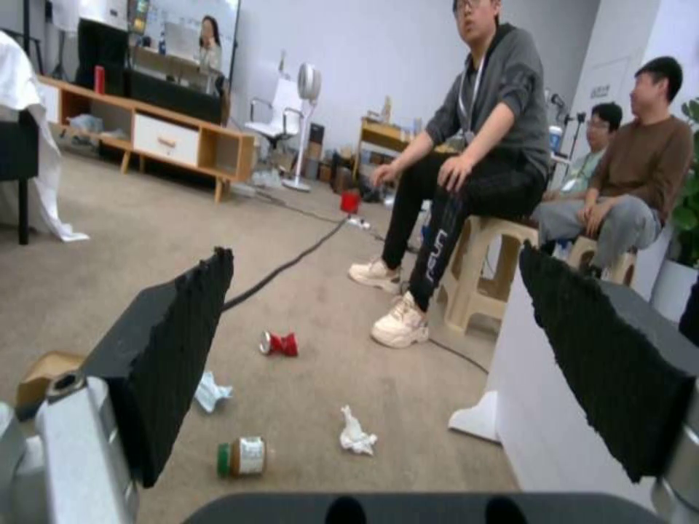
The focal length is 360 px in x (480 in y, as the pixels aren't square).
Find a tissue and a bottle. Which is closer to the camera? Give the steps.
Tissue: at (357, 435), depth ≈ 83.8 cm
Bottle: at (242, 458), depth ≈ 67.0 cm
Depths: 67.0 < 83.8
Closer to the camera: bottle
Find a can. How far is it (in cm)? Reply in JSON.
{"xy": [279, 344], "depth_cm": 107.2}
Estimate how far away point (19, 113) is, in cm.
113.4
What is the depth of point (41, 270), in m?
1.13
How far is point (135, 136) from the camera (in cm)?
242.7
